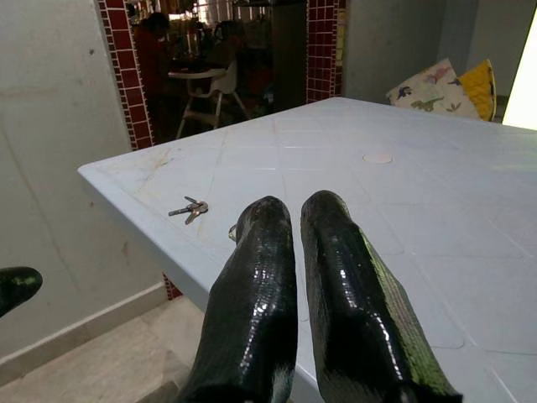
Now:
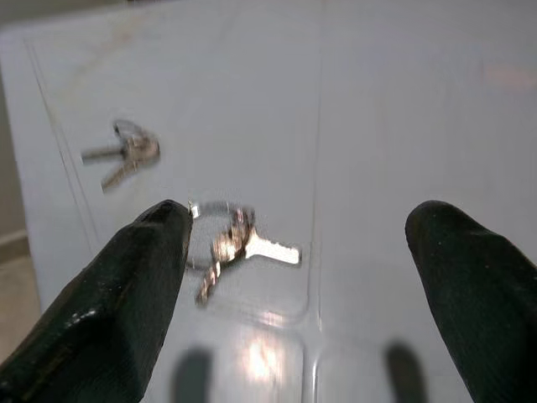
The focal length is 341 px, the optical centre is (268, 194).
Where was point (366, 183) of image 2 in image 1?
hidden
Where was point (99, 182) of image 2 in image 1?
[182, 221]
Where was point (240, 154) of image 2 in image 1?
[249, 203]
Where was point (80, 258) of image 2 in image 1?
[187, 246]
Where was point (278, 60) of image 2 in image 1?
[255, 164]
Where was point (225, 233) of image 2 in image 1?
hidden
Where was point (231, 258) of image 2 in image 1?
hidden
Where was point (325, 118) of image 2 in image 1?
[287, 185]
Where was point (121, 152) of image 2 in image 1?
[188, 210]
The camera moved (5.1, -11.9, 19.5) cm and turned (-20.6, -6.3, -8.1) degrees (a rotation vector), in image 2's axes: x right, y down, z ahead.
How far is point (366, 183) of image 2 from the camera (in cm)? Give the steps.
Match in image 1: hidden, so can't triangulate
Depth by eye ≈ 20.2 cm
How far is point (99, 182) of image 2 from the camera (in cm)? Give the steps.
Match in image 1: (182, 221)
Lens distortion: small
Corrected for the turn = (182, 221) rotated by (20.6, 6.3, 8.1) degrees = (224, 87)
Disparity in x = 224 - 99 = 125 px
Pixels from centre = 224 - 268 = -44 px
Depth = (focal length * move right - pixels from centre * move ahead) / disparity = (341 * 5.1 - (-44) * 19.5) / 125 = (1739.1 - (-858)) / 125 = 2597.1 / 125 = 20.8 cm
